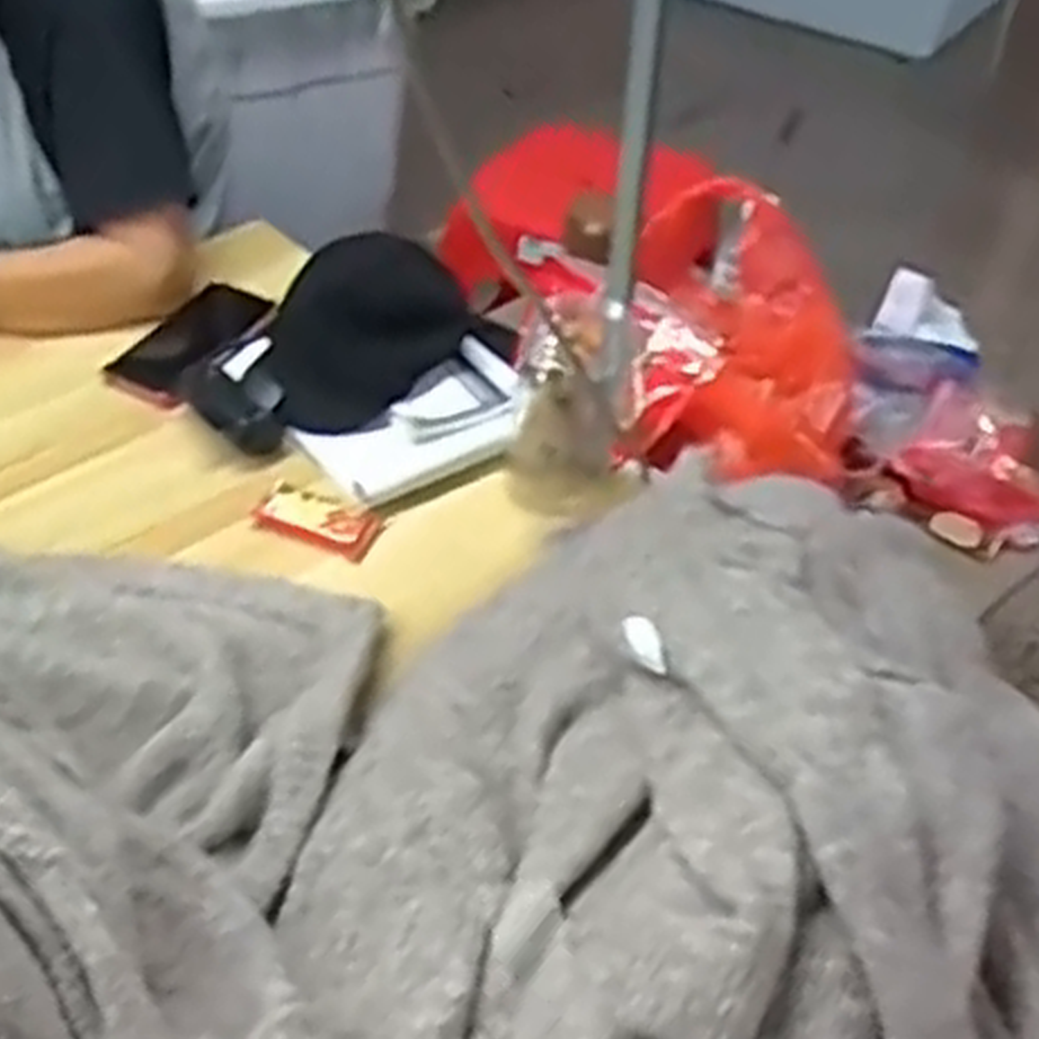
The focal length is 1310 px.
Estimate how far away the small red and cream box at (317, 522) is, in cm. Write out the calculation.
Endpoints: (263, 500), (375, 541)
Real size ≈ 9.4 cm
Size in pixels = sqrt((375 - 263)^2 + (541 - 500)^2) = 119 px
Depth = focal length * real size / size in pixels = 1310 * 9.4 / 119 = 103.5 cm
